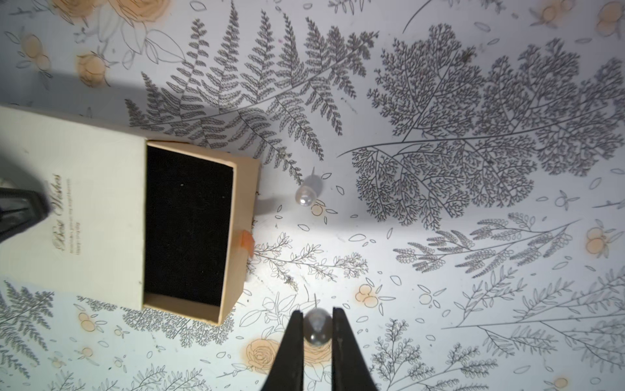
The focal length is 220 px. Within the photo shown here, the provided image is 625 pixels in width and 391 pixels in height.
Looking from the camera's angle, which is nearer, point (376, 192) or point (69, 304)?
point (376, 192)

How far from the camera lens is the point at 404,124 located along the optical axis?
0.426 feet

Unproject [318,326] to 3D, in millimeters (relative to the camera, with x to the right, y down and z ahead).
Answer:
(1, 47, 85)

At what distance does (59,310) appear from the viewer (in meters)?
0.17

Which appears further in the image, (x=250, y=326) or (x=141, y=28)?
(x=250, y=326)

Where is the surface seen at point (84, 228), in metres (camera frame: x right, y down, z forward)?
(-0.123, 0.015, 0.117)

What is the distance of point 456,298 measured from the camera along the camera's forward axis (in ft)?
0.49

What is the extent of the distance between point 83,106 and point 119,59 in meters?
0.04

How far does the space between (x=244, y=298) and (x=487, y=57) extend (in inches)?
8.10

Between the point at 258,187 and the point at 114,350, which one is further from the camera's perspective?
the point at 114,350

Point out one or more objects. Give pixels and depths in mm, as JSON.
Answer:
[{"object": "pearl earring", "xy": [316, 328], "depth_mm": 85}]

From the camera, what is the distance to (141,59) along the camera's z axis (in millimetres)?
132

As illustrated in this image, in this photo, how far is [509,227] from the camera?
138 millimetres

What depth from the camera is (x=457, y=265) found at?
0.474 ft

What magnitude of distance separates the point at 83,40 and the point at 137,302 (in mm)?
149

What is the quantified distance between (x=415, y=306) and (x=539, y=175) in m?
0.11

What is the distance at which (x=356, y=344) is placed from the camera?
2.91 inches

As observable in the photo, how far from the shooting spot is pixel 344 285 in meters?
0.15
